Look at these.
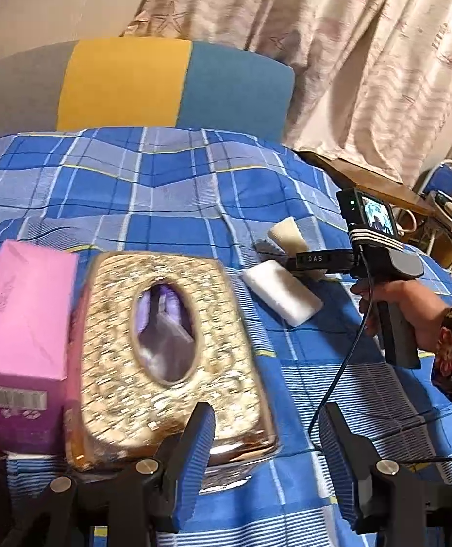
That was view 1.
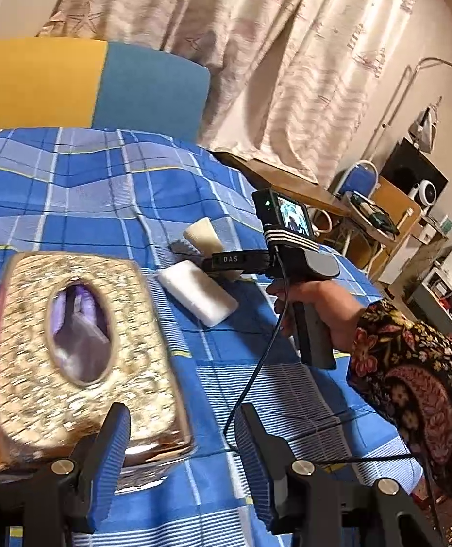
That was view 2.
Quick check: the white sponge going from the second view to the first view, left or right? right
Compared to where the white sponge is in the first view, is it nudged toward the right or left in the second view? left
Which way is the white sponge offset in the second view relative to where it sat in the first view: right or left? left
